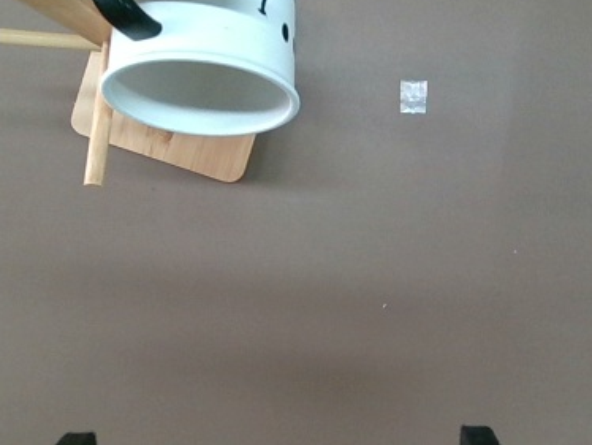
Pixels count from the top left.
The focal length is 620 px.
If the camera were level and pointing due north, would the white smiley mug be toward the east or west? west
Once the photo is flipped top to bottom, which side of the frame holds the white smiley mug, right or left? left
